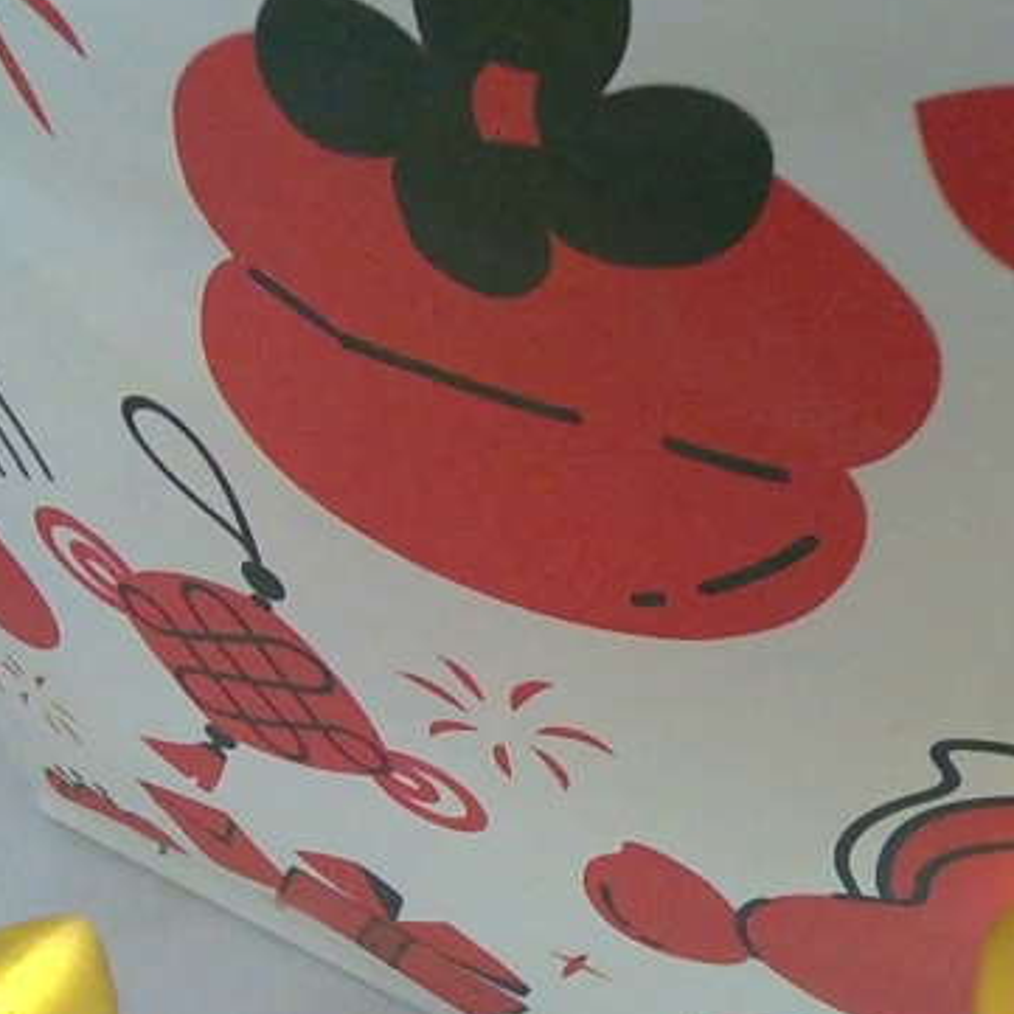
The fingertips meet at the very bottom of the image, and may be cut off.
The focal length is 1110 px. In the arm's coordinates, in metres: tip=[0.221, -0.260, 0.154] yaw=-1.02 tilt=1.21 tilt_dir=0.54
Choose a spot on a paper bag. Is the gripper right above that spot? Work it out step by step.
Paper bag: pixel (551, 450)
Going straight down, the gripper lands: below the image
Gap right in the image ~ 0.001 m
Gap up in the image ~ 0.030 m
Image right, in the arm's axes = (cos(yaw), sin(yaw)) = (cos(-1.02), sin(-1.02)) = (0.523, -0.852)
Image up, in the arm's axes = (-sin(yaw), cos(yaw)) = (0.852, 0.523)
Move = gap right * image right + gap up * image up = 0.001 * (0.523, -0.852) + 0.030 * (0.852, 0.523) = (0.026, 0.015) m
Goal = tip + move = (0.221, -0.260) + (0.026, 0.015) = (0.247, -0.245) m
Length of the move = sqrt(0.026**2 + 0.015**2) = 0.030 m
Lined up (within 0.02 m)? 0.030 >= 0.02, so no
